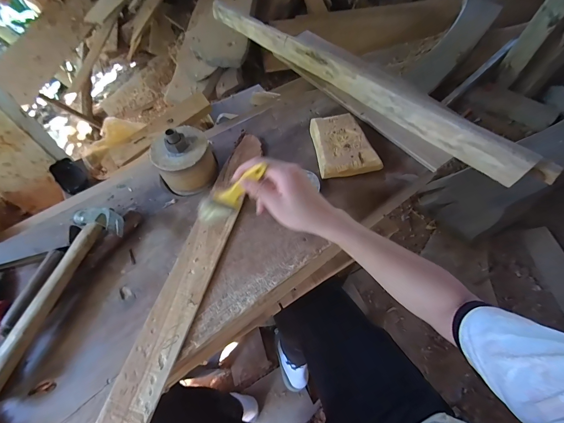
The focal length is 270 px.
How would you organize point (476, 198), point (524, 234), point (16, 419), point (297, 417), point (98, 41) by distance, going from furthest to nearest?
point (98, 41)
point (476, 198)
point (524, 234)
point (297, 417)
point (16, 419)

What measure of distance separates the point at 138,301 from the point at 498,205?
5.101ft

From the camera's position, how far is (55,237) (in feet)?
1.416

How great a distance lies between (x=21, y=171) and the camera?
627mm

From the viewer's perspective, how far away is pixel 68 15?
61.06 inches

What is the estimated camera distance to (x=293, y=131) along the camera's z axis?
56.6 centimetres

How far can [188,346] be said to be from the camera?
377mm

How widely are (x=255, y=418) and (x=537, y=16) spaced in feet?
7.659

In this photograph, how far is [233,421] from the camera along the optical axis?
0.565 metres

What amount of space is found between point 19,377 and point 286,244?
1.350 ft

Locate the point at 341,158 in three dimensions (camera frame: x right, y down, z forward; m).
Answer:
(0.105, -0.094, 0.471)

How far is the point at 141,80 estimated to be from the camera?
1914mm

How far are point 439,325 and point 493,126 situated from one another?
1.637m

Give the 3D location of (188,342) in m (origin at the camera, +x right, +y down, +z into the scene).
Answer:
(-0.133, 0.186, 0.378)

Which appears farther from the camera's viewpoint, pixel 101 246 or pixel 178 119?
pixel 178 119

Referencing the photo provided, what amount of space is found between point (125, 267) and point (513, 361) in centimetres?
52.1

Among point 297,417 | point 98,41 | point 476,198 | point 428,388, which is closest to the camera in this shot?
point 428,388

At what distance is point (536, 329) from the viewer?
29.6 cm

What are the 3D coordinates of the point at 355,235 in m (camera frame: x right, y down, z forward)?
(0.100, 0.032, 0.361)

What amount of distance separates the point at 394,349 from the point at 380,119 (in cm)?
48.0

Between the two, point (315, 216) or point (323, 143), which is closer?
point (315, 216)

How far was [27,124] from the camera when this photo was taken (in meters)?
0.599

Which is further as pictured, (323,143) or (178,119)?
(178,119)
